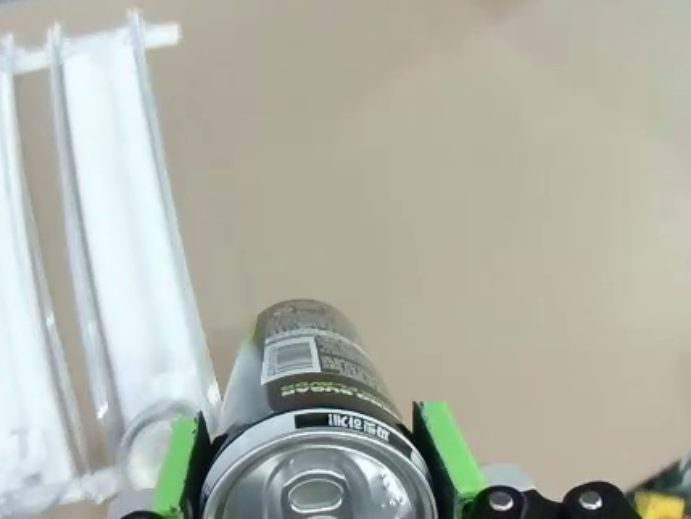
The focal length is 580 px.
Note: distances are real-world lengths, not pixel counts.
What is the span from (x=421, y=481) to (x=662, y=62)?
0.772 m

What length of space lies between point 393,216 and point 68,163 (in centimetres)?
28.7

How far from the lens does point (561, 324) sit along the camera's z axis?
54.7 cm

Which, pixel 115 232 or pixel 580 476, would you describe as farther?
pixel 580 476

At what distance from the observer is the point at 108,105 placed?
46.4 cm

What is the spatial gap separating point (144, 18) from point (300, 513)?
0.503 metres

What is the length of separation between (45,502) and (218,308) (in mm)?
210

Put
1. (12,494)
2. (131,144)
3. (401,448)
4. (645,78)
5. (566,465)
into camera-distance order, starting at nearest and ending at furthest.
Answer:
(401,448)
(12,494)
(131,144)
(566,465)
(645,78)

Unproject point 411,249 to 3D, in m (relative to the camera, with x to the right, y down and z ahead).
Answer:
(0.059, -0.010, 0.517)

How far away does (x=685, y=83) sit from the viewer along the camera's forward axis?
2.263 feet

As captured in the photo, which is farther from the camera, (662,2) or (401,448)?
(662,2)

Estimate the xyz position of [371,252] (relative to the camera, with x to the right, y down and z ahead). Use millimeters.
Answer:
(23, -6, 506)

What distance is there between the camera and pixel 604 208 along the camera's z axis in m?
0.594

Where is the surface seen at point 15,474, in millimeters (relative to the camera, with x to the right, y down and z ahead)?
(-254, 167, 379)

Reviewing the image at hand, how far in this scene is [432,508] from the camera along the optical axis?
0.381 ft

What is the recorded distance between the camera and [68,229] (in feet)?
1.428

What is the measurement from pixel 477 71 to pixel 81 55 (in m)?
0.393

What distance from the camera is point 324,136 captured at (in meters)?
0.516

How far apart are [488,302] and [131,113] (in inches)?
14.28

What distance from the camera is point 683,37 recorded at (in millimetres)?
715

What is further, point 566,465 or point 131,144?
point 566,465

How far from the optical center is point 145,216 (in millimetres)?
454

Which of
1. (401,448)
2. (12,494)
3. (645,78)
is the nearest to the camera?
(401,448)
